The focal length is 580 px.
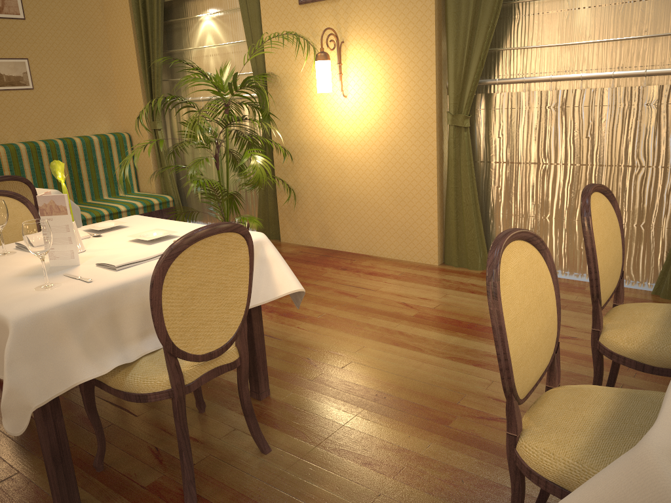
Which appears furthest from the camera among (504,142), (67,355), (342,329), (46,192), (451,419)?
(504,142)

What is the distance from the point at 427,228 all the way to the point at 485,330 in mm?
1340

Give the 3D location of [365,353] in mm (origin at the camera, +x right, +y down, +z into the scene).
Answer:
(159, 537, 3041)

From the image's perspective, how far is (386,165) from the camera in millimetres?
4512

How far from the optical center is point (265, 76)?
478 centimetres

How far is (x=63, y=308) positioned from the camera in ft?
5.99

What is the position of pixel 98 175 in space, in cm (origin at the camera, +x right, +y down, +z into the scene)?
(-254, -81, 623)

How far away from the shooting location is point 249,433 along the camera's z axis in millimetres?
2392

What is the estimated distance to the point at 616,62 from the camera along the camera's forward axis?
3563 millimetres

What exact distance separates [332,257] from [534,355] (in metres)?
3.35

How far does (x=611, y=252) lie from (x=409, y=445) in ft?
3.44

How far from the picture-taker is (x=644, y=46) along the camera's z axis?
3455 millimetres

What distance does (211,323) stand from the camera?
1974mm

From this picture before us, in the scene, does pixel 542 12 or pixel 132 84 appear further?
pixel 132 84

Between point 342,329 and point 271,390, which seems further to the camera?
point 342,329

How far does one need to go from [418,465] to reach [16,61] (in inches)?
218

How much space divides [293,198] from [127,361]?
3.38 metres

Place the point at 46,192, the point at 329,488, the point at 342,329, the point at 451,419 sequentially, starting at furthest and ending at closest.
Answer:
1. the point at 342,329
2. the point at 451,419
3. the point at 46,192
4. the point at 329,488

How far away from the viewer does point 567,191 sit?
388 cm

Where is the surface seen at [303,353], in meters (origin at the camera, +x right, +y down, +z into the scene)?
(-0.17, 0.54, 3.09)

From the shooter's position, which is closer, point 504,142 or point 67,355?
point 67,355

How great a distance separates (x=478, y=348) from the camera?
3030 mm

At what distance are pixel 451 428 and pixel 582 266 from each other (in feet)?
6.90
